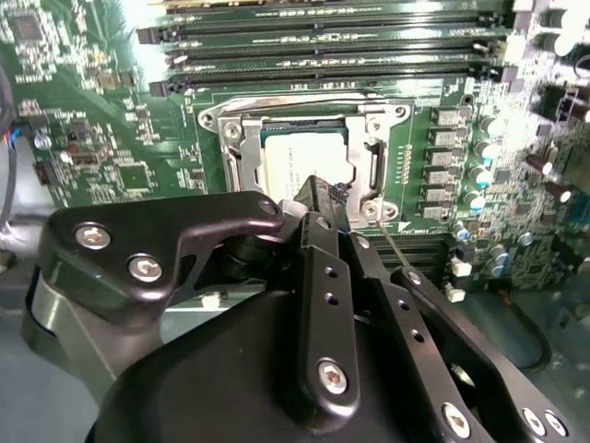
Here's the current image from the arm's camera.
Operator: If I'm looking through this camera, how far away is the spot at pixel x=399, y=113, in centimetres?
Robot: 17.7 centimetres or so.
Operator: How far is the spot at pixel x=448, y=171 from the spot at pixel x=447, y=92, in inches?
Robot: Approximately 1.6 inches.
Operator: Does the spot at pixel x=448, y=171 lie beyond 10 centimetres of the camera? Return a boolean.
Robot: True
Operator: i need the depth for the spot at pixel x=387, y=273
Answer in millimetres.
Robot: Its depth is about 115 millimetres.
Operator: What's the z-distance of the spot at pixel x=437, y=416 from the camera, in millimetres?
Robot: Its depth is about 64 millimetres.
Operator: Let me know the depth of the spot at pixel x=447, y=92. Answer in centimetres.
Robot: Close to 17.1 centimetres.
